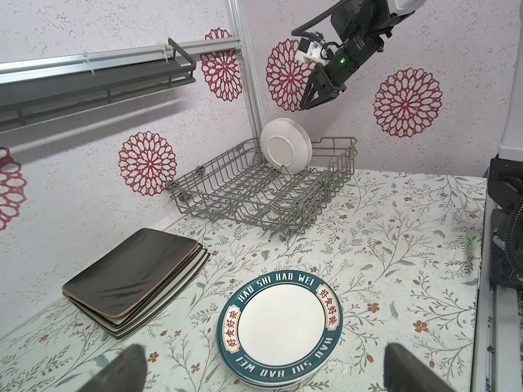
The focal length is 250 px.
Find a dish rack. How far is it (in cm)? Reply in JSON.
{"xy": [241, 188], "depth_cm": 85.4}
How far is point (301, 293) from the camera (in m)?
0.415
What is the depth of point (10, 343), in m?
0.481
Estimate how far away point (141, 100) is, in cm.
68.2
